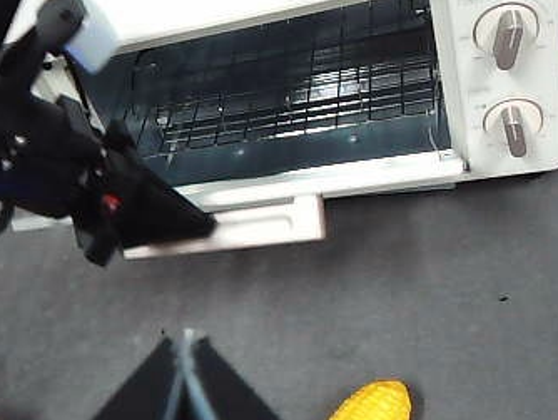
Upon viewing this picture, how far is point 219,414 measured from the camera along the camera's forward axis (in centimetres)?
9.9

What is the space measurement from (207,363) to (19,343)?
1.783ft

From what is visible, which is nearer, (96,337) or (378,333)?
(378,333)

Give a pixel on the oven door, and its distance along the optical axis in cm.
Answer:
[228, 220], 52.6 cm

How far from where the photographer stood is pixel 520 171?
0.562 metres

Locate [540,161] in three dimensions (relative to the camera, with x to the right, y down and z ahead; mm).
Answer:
(181, -34, 553)

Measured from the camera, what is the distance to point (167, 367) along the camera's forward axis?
113 mm

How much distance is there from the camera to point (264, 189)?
55.0 cm

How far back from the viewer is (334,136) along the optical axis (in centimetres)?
61.1

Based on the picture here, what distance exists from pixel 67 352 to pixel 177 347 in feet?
1.650

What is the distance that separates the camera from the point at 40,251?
0.683 metres

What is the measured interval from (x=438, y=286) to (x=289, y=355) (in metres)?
0.115

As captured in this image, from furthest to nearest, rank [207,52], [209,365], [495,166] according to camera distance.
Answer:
[207,52] → [495,166] → [209,365]

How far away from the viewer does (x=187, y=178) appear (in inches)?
24.58

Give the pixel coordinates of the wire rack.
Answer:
[286, 86]

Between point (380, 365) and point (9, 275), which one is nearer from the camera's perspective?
point (380, 365)

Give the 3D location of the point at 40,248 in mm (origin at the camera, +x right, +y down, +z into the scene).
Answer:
(-223, 36, 687)

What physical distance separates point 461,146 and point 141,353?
0.923ft

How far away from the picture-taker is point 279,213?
528 mm
